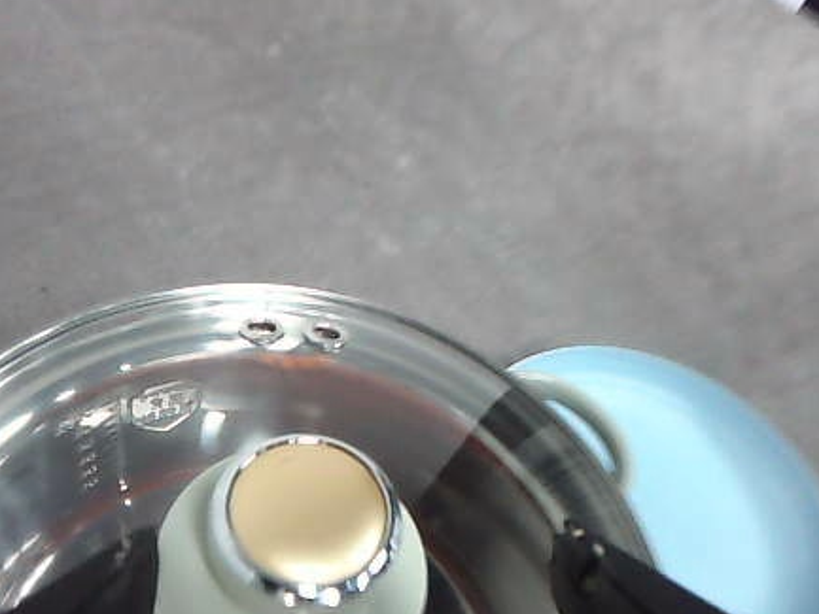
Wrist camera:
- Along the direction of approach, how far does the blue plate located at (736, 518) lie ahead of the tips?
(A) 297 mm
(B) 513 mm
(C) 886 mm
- A
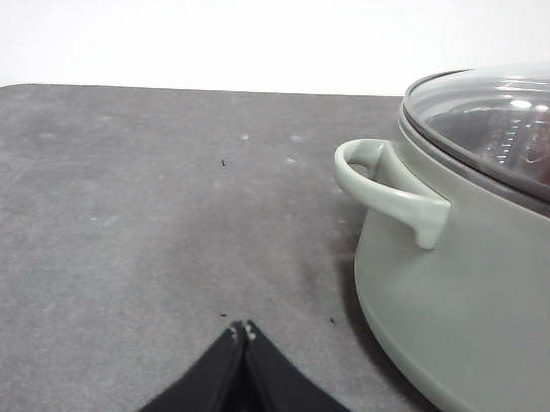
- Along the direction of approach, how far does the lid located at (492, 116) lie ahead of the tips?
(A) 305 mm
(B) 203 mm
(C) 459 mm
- B
